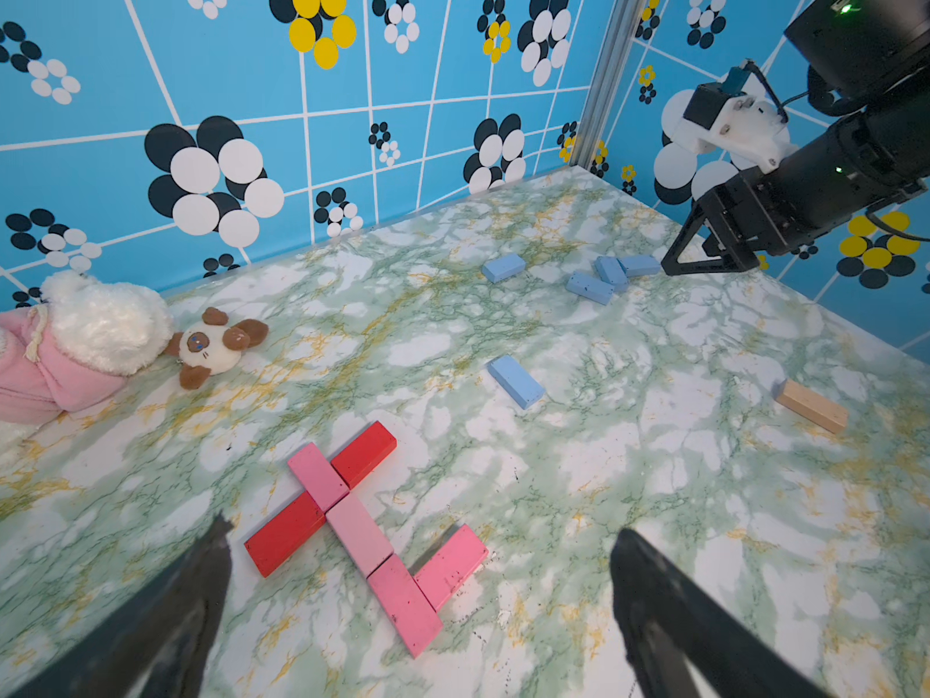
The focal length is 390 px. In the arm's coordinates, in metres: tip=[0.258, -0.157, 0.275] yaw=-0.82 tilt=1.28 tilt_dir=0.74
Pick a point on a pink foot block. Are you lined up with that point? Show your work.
Pink foot block: at (311, 469)
Going straight down, the gripper lands at: (400, 690)
Gap right in the image ≈ -0.086 m
Gap up in the image ≈ 0.146 m
Image right, in the arm's axes = (cos(yaw), sin(yaw)) = (cos(-0.82), sin(-0.82)) = (0.682, -0.731)
Image up, in the arm's axes = (-sin(yaw), cos(yaw)) = (0.731, 0.682)
Move = gap right · image right + gap up · image up = -0.086 · (0.682, -0.731) + 0.146 · (0.731, 0.682) = (0.048, 0.162) m
Target = tip + move = (0.258, -0.157) + (0.048, 0.162) = (0.306, 0.005) m
Distance to move = √(0.048² + 0.162²) = 0.169 m
Lined up (within 0.02 m)? 0.169 ≥ 0.02, so no
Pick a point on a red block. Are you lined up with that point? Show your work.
Red block: at (374, 444)
Going straight down, the gripper lands at: (400, 690)
Gap right in the image ≈ -0.030 m
Gap up in the image ≈ 0.172 m
Image right, in the arm's axes = (cos(yaw), sin(yaw)) = (cos(-0.82), sin(-0.82)) = (0.682, -0.731)
Image up, in the arm's axes = (-sin(yaw), cos(yaw)) = (0.731, 0.682)
Move = gap right · image right + gap up · image up = -0.030 · (0.682, -0.731) + 0.172 · (0.731, 0.682) = (0.105, 0.139) m
Target = tip + move = (0.258, -0.157) + (0.105, 0.139) = (0.363, -0.018) m
Distance to move = √(0.105² + 0.139²) = 0.174 m
Lined up (within 0.02 m)? 0.174 ≥ 0.02, so no
